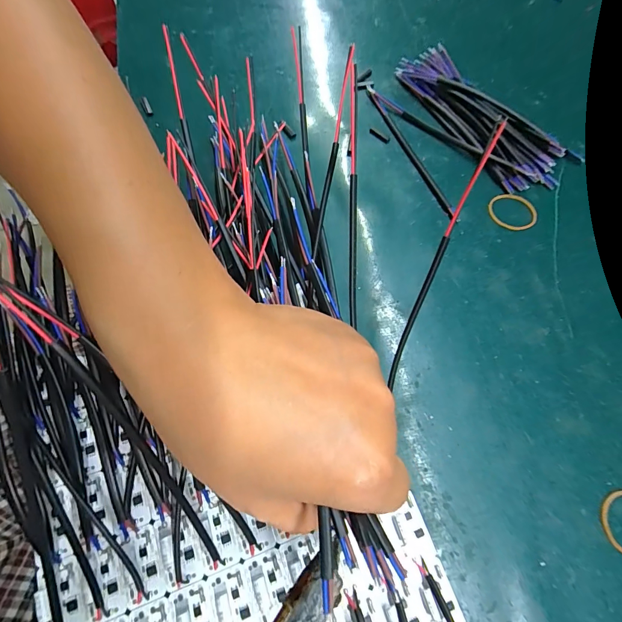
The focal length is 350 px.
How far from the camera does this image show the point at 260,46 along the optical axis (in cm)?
31.5

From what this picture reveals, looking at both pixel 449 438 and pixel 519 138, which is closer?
pixel 449 438

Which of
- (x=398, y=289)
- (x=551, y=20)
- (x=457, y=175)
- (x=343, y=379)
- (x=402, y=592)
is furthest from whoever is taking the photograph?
(x=551, y=20)

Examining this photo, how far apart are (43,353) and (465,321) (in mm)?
249

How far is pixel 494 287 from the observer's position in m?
0.24

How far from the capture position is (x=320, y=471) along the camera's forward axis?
113 millimetres

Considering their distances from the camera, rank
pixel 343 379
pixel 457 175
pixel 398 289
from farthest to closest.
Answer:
1. pixel 457 175
2. pixel 398 289
3. pixel 343 379

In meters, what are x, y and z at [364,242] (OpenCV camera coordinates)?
(0.039, -0.049, 0.249)

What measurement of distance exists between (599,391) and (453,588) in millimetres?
148

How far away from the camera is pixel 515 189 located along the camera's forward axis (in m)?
0.27

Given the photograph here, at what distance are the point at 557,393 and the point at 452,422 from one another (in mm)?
72

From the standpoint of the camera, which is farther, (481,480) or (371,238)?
(371,238)

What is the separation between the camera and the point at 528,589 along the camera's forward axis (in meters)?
0.18

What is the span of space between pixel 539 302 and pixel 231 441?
0.23m

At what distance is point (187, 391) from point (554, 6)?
19.26 inches

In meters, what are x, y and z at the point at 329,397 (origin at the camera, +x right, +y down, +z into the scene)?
(0.006, 0.030, 0.123)

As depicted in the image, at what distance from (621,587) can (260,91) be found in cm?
41.1

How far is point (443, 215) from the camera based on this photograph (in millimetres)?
258

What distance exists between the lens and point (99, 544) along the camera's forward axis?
7.21 inches

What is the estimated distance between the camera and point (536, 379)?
0.22 metres

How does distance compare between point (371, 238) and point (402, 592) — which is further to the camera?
point (371, 238)

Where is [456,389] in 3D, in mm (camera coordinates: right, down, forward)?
(92, 49, 219)

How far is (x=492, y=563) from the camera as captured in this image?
0.19 meters
